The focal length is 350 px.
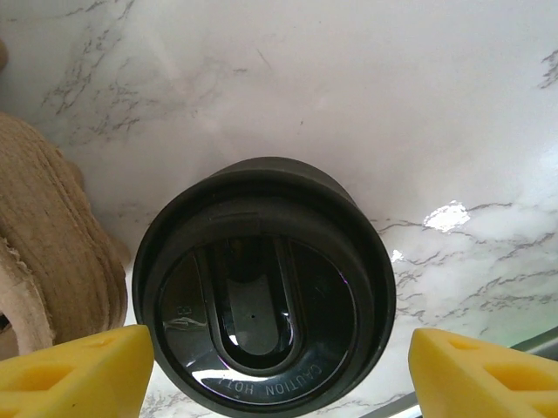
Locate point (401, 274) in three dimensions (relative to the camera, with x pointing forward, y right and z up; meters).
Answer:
(0.157, 0.056, -0.029)

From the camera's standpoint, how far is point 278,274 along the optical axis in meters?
0.101

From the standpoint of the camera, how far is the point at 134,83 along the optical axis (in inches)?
6.02

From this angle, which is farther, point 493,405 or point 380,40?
point 380,40

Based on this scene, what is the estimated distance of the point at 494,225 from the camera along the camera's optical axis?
0.148 metres

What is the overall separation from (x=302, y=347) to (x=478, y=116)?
11.5 centimetres

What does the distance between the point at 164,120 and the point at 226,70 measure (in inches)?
1.41

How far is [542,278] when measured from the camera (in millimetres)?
151

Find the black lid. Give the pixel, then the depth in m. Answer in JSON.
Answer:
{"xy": [261, 287], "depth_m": 0.102}

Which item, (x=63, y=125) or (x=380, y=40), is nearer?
(x=380, y=40)

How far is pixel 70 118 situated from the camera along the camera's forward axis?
0.524 feet

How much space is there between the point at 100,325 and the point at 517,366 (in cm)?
11.6

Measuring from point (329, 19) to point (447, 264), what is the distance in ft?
0.383

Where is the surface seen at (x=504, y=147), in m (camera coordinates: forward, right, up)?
(0.141, 0.093, 0.027)

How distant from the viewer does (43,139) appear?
119 millimetres

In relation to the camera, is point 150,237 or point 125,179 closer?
point 150,237

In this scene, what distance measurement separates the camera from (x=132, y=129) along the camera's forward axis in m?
0.157

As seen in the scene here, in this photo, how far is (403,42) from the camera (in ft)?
0.450
